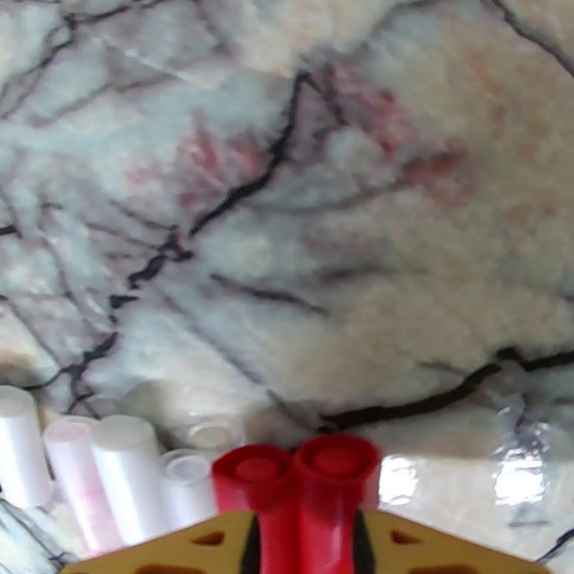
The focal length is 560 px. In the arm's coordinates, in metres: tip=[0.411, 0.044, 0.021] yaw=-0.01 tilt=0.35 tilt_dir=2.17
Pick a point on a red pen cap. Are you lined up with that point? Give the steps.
Red pen cap: at (334, 498)
Spot straight below the gripper: (330, 470)
Offset right in the image ~ 0.001 m
Offset up in the image ~ -0.006 m
Image right, in the arm's axes = (cos(yaw), sin(yaw)) = (cos(-0.01), sin(-0.01)) = (1.000, -0.010)
Image up, in the arm's axes = (-sin(yaw), cos(yaw)) = (0.010, 1.000)
Move = offset right * image right + offset up * image up = 0.001 * (1.000, -0.010) + (-0.006) * (0.010, 1.000) = (0.001, -0.006) m
New position = tip + move = (0.411, 0.044) + (0.001, -0.006) = (0.412, 0.038) m
Length of the move = sqrt(0.001**2 + (-0.006)**2) = 0.006 m
Lined up (within 0.02 m)? 0.006 < 0.02, so yes
